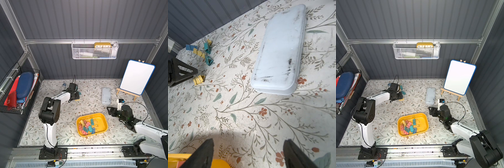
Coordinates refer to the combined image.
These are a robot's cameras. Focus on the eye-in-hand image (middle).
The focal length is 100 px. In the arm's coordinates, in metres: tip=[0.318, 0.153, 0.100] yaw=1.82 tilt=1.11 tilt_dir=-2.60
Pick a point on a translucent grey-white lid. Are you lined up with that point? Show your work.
Translucent grey-white lid: at (279, 51)
Where the gripper would land if lowered straight down: (277, 149)
Error right in the picture ≈ 0.038 m
Error up in the picture ≈ 0.157 m
Picture right, in the arm's axes = (cos(yaw), sin(yaw)) = (cos(1.82), sin(1.82)) = (-0.247, 0.969)
Picture up, in the arm's axes = (-sin(yaw), cos(yaw)) = (-0.969, -0.247)
Move = error right × picture right + error up × picture up = 0.038 × (-0.247, 0.969) + 0.157 × (-0.969, -0.247) = (-0.162, -0.002) m
New position = tip + move = (0.318, 0.153) + (-0.162, -0.002) = (0.156, 0.151) m
Distance to move = √((-0.162)² + (-0.002)²) = 0.162 m
Lined up (within 0.02 m)? 0.162 ≥ 0.02, so no
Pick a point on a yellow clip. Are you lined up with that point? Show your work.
Yellow clip: at (199, 79)
Where the gripper would land if lowered straight down: (277, 149)
Error right in the picture ≈ -0.257 m
Error up in the picture ≈ 0.210 m
Picture right, in the arm's axes = (cos(yaw), sin(yaw)) = (cos(1.82), sin(1.82)) = (-0.247, 0.969)
Picture up, in the arm's axes = (-sin(yaw), cos(yaw)) = (-0.969, -0.247)
Move = error right × picture right + error up × picture up = -0.257 × (-0.247, 0.969) + 0.210 × (-0.969, -0.247) = (-0.140, -0.301) m
New position = tip + move = (0.318, 0.153) + (-0.140, -0.301) = (0.178, -0.148) m
Distance to move = √((-0.140)² + (-0.301)²) = 0.332 m
Lined up (within 0.02 m)? 0.332 ≥ 0.02, so no
